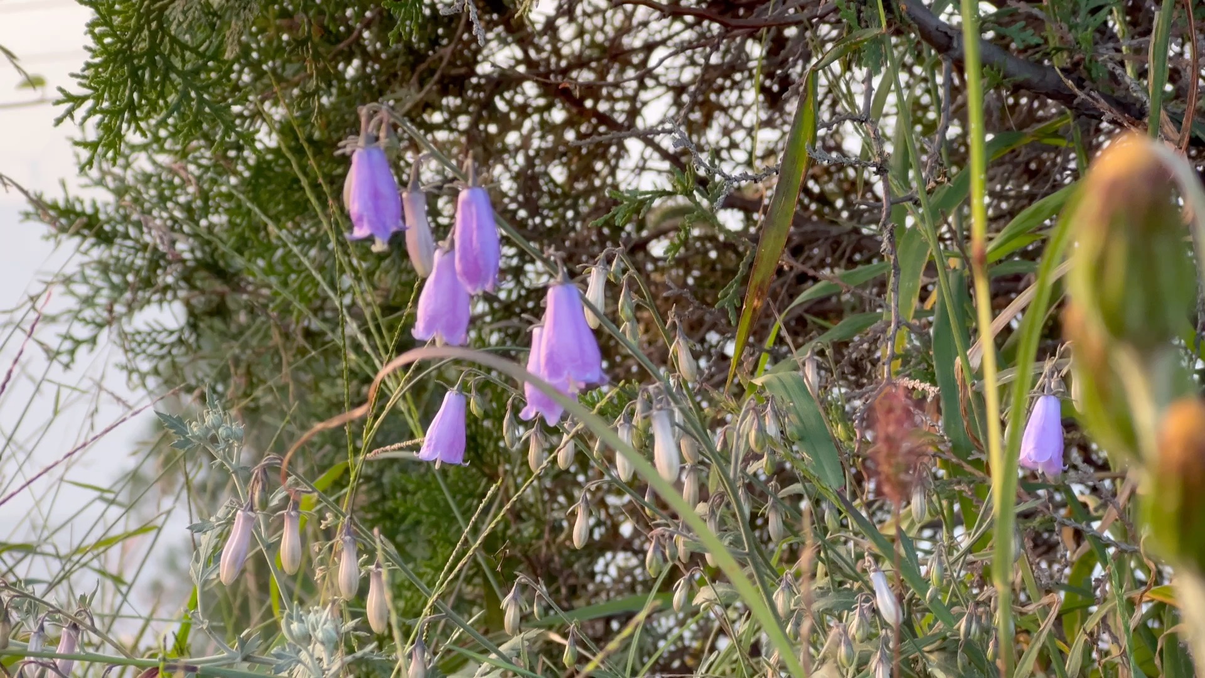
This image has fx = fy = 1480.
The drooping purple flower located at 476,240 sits 11.9in from the camera.
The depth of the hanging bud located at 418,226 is 12.0in.
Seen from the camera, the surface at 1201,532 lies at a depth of 7.2in.
